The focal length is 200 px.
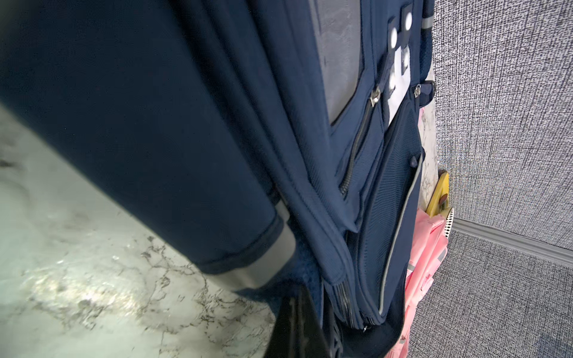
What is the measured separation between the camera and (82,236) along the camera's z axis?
0.10m

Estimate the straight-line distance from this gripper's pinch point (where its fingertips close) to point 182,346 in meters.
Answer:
0.12

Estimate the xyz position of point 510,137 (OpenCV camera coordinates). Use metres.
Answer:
(0.533, -0.095, 0.480)

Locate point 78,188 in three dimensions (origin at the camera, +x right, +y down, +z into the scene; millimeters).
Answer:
(-104, 4, 98)

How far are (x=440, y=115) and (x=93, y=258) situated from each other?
671mm

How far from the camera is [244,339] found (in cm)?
19.9

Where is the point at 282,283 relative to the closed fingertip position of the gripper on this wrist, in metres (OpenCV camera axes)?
(-0.003, -0.005, -0.003)

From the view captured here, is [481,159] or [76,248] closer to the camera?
[76,248]

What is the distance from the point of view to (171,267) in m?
0.14

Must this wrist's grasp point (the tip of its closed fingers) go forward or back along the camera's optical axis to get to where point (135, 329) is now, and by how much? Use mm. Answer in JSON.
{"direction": "forward", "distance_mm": 34}

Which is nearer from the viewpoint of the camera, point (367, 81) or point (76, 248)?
point (76, 248)

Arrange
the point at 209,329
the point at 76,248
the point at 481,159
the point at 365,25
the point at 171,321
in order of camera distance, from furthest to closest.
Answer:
the point at 481,159 > the point at 209,329 > the point at 171,321 > the point at 365,25 > the point at 76,248

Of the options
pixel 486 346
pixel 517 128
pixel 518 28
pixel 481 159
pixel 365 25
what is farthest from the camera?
pixel 486 346

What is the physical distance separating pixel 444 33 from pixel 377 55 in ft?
1.25

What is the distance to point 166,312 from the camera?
0.463 ft

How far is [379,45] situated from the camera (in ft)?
0.48

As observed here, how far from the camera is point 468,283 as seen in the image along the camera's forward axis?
0.72 metres

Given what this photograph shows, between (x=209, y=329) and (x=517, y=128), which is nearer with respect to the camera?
(x=209, y=329)

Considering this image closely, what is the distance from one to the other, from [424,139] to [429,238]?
21.0cm

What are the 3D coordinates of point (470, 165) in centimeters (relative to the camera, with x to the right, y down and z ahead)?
(53.7, -3.9, 59.4)

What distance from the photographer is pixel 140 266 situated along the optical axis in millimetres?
124

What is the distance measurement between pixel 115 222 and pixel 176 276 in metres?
0.05

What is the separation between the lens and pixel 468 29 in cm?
36.6

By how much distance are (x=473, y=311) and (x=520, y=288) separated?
0.538ft

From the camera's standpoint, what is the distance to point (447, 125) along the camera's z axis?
0.53m

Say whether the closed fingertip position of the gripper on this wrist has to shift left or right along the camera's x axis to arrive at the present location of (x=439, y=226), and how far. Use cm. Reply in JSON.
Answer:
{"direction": "right", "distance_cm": 29.3}

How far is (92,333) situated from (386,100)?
247mm
